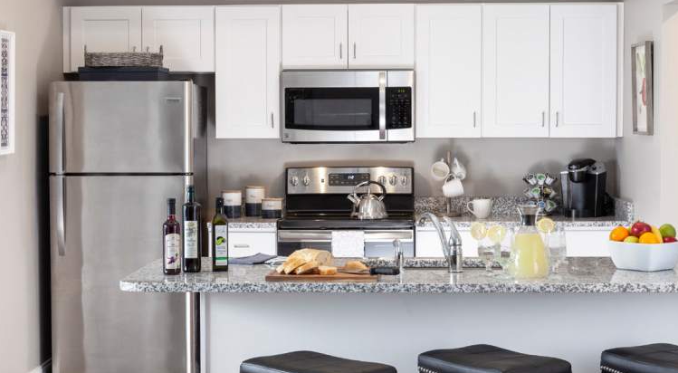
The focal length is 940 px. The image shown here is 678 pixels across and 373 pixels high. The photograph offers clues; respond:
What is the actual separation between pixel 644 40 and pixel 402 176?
1.61 metres

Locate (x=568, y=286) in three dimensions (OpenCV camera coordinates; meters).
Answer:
(0.71, 0.31, 2.90)

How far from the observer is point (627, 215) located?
5297mm

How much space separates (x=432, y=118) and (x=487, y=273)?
2397mm

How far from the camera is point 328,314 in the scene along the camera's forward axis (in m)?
3.22

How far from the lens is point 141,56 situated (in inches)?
204

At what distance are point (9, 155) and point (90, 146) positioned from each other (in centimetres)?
46

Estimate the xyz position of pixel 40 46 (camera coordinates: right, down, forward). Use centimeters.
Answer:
(-163, -76, 515)

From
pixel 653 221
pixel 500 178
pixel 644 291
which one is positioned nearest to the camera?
pixel 644 291

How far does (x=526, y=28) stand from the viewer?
5.44m

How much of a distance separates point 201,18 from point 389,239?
1683 millimetres

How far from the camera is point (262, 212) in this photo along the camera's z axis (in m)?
5.59

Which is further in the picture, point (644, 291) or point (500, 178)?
point (500, 178)

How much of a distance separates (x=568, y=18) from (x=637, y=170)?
96 cm

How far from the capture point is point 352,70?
545cm

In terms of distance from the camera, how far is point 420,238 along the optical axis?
5.27 metres

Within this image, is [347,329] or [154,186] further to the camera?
[154,186]

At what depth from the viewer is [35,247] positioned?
507cm

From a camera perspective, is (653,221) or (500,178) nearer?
(653,221)

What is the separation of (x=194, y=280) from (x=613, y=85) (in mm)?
3269

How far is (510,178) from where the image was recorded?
5819mm

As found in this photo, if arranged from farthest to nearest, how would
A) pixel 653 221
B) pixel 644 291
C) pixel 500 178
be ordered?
pixel 500 178
pixel 653 221
pixel 644 291

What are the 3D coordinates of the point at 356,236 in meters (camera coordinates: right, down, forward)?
(0.10, 0.28, 5.23)
